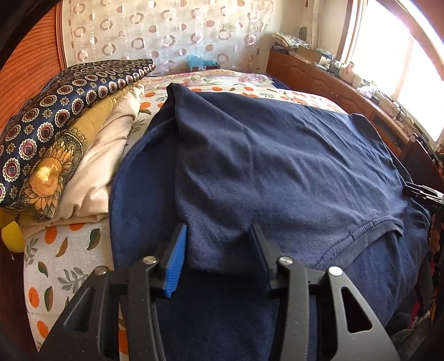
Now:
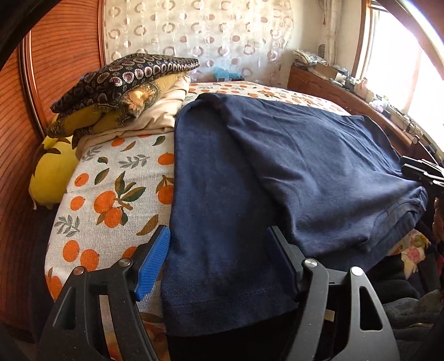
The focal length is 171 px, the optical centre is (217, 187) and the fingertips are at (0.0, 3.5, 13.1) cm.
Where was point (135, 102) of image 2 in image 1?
[43, 194]
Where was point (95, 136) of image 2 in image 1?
[27, 226]
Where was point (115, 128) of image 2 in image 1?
[39, 222]
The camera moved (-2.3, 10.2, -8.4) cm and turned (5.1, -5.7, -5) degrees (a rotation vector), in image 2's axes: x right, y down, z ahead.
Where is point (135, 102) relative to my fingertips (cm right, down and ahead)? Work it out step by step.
Same point in image 1: (43, 194)
Lens distortion: too large to triangulate
Depth ≈ 17.0 cm
Right of the camera ≈ -9.7 cm
Down from the camera ≈ -10.1 cm
From the fingertips = (right, down, depth) - fingertips = (-9.7, -10.1, 17.0) - (0.0, 3.5, 13.1) = (-9.7, -13.6, 3.9) cm
Would closing now pinch that exact spot? no
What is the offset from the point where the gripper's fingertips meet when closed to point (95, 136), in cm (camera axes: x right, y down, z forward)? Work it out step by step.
Same point in image 1: (27, 226)
Lens distortion: too large to triangulate
Depth ≈ 18.6 cm
Right of the camera ≈ -16.8 cm
Down from the camera ≈ -7.0 cm
From the fingertips = (right, down, depth) - fingertips = (-16.8, -7.0, 18.6) - (0.0, 3.5, 13.1) = (-16.8, -10.5, 5.5) cm
Would closing now pinch that exact spot? no
